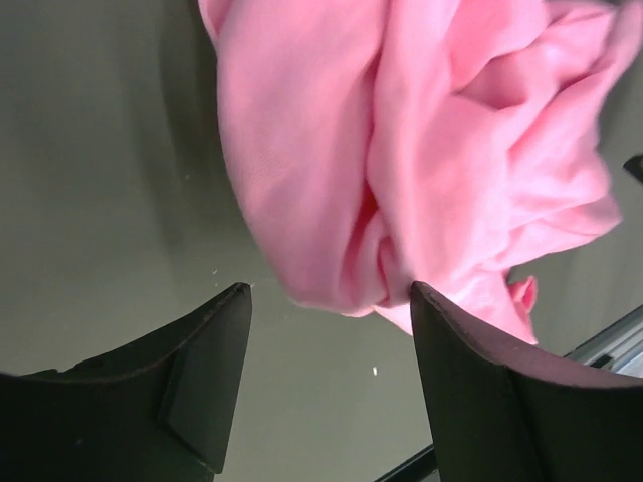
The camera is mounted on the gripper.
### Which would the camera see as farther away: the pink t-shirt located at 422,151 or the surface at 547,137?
In terms of distance to the camera, between the pink t-shirt located at 422,151 and the surface at 547,137 the larger belongs to the surface at 547,137.

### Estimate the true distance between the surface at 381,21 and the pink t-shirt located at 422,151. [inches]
The distance of the surface at 381,21 from the pink t-shirt located at 422,151 is about 2.1 in.

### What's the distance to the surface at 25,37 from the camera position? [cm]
The distance between the lens and the surface at 25,37 is 11.9 cm.

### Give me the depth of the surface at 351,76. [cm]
Relative to the camera, the surface at 351,76 sits at a depth of 15.0 cm.

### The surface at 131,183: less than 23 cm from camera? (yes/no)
Yes

